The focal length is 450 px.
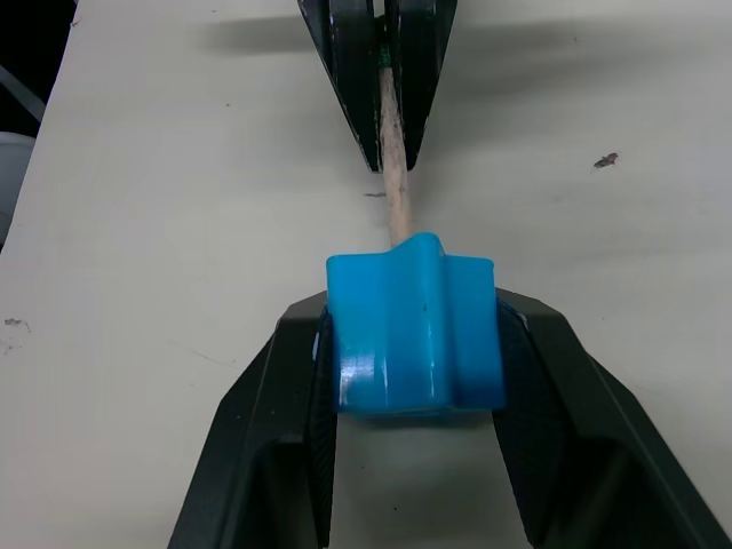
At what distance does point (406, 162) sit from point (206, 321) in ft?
0.20

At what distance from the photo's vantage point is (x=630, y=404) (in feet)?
0.20

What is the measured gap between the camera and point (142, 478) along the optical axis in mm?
92

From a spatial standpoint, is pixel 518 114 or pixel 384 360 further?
pixel 518 114

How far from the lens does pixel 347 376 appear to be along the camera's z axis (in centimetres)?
7.8

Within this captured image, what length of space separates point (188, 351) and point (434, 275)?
6.1 cm

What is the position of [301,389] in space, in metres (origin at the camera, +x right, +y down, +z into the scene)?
(-0.009, 0.017, 0.063)

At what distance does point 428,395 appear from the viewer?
0.07 meters

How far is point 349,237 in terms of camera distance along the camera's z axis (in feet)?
0.37

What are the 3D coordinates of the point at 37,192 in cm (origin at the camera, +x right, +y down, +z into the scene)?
(-9.6, -2.3, 12.9)

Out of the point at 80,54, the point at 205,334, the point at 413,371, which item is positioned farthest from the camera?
the point at 80,54

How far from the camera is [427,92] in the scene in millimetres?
95

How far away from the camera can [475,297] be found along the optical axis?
0.269ft

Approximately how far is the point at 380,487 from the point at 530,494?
0.03m

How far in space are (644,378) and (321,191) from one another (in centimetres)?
8.7

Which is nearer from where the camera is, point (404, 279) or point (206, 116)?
point (404, 279)

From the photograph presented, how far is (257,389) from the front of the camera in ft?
0.21

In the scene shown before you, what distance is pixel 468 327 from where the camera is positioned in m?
0.08

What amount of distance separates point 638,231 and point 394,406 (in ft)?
0.26

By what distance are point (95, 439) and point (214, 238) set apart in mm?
53

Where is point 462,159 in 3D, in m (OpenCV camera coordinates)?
(0.026, -0.030, 0.119)

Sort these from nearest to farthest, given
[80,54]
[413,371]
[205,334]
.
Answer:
[413,371] → [205,334] → [80,54]

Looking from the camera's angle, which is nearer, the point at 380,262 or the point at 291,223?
the point at 380,262
